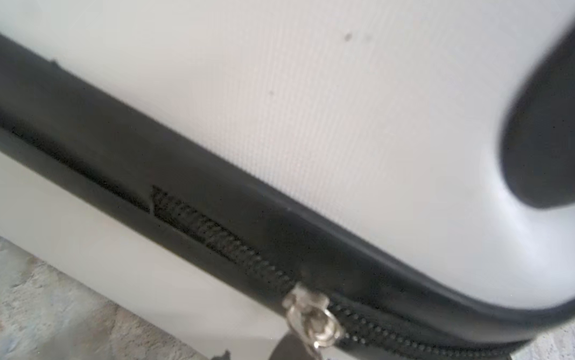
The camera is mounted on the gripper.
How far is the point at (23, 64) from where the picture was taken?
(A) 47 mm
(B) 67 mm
(B)

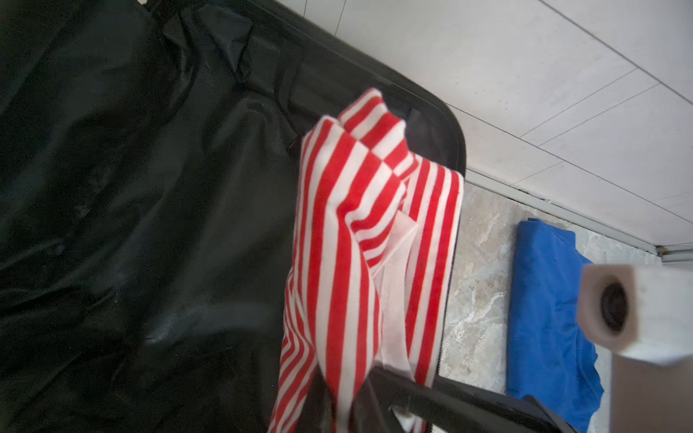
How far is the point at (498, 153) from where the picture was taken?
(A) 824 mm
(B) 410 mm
(B)

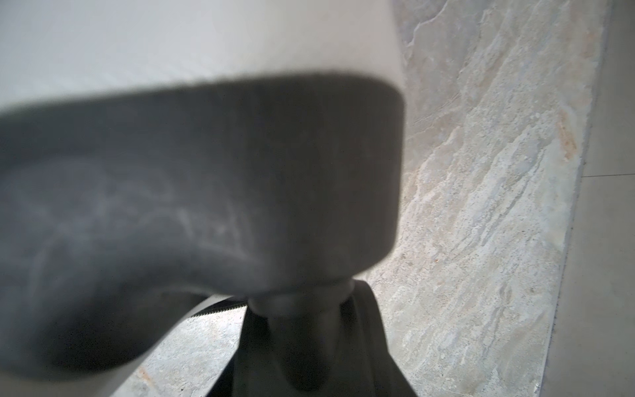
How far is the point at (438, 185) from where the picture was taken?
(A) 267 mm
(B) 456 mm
(A)

